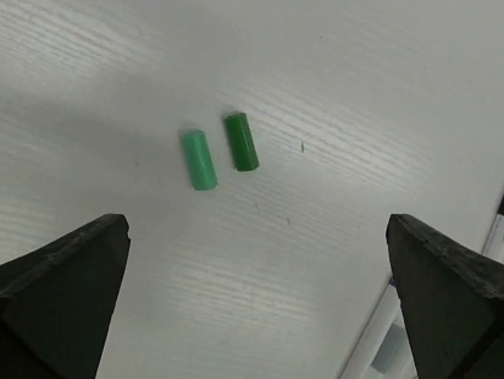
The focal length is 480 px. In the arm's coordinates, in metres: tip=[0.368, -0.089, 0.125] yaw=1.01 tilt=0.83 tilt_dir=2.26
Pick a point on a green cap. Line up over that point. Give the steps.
Green cap: at (194, 139)
Spot straight below the gripper: (198, 180)
Offset right in the picture ≈ -0.002 m
Offset up in the picture ≈ 0.021 m
Picture right, in the arm's axes = (cos(yaw), sin(yaw)) = (cos(1.01), sin(1.01)) = (0.532, 0.847)
Picture up, in the arm's axes = (-sin(yaw), cos(yaw)) = (-0.847, 0.532)
Move = offset right × picture right + offset up × picture up = -0.002 × (0.532, 0.847) + 0.021 × (-0.847, 0.532) = (-0.019, 0.009) m
Target = tip + move = (0.368, -0.089) + (-0.019, 0.009) = (0.349, -0.080) m
Length of the move = √((-0.019)² + 0.009²) = 0.021 m
Lined up before the move (within 0.02 m)? 0.021 ≥ 0.02, so no
